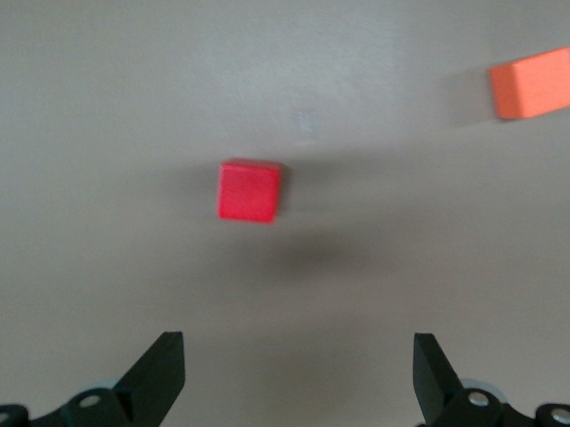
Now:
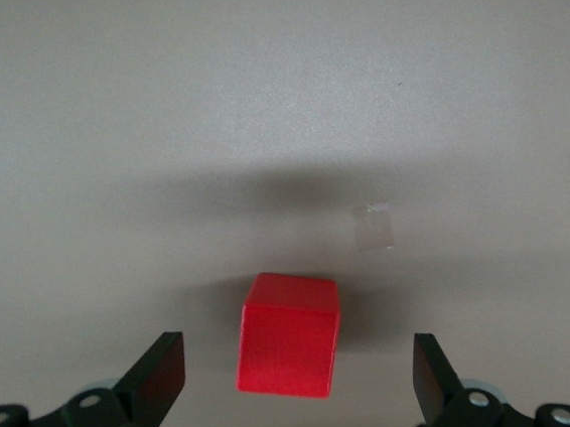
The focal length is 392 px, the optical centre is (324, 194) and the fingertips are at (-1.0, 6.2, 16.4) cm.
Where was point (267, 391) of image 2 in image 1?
[236, 217]
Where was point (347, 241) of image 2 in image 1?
[288, 137]
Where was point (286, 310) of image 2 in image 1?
[246, 168]
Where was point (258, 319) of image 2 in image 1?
[229, 173]
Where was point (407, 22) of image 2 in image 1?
out of view
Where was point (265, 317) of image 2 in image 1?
[233, 172]
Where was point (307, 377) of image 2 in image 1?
[260, 208]
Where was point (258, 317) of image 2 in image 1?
[229, 172]
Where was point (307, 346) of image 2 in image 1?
[260, 189]
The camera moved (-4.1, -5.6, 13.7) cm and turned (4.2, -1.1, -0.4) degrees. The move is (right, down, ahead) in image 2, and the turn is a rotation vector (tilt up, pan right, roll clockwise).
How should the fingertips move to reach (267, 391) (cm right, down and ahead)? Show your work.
In image 1: (236, 217)
Lens distortion: small
With the camera's turn undone = (236, 217) rotated by (-4.2, 1.1, 0.4) degrees = (243, 245)
Shift in y = 245 - 391 = -146 px
Pixels from centre = 245 - 194 = 51 px
Depth = (focal length · move down - pixels from centre · move ahead) / shift = (392 · (-5.6) - 51 · 13.7) / (-146) = (-2195.2 - 698.7) / (-146) = -2893.9 / (-146) = 19.8 cm
Right of the camera = (x - centre x) · depth / focal length = (267 - 324) · 19.8 / 392 = -2.9 cm
Down from the camera = (y - centre y) · depth / focal length = (391 - 194) · 19.8 / 392 = 10.0 cm
From the fingertips = (right, down, depth) - fingertips = (-2.9, 10.0, 19.8) - (-1.0, 6.2, 16.4) = (-1.9, 3.8, 3.4) cm
Between the fingers? no
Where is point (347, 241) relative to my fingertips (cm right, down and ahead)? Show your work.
In image 1: (288, 137)
Lens distortion: small
With the camera's turn undone = (288, 137) rotated by (-4.2, 1.1, 0.4) degrees = (296, 166)
Shift in y = 166 - 241 = -75 px
Pixels from centre = 166 - 194 = -28 px
Depth = (focal length · move down - pixels from centre · move ahead) / shift = (392 · (-5.6) - (-28) · 13.7) / (-75) = (-2195.2 - (-383.6)) / (-75) = -1811.6 / (-75) = 24.2 cm
Right of the camera = (x - centre x) · depth / focal length = (347 - 324) · 24.2 / 392 = 1.4 cm
Down from the camera = (y - centre y) · depth / focal length = (241 - 194) · 24.2 / 392 = 2.9 cm
From the fingertips = (right, down, depth) - fingertips = (1.4, 2.9, 24.2) - (-1.0, 6.2, 16.4) = (2.4, -3.3, 7.8) cm
Between the fingers? no
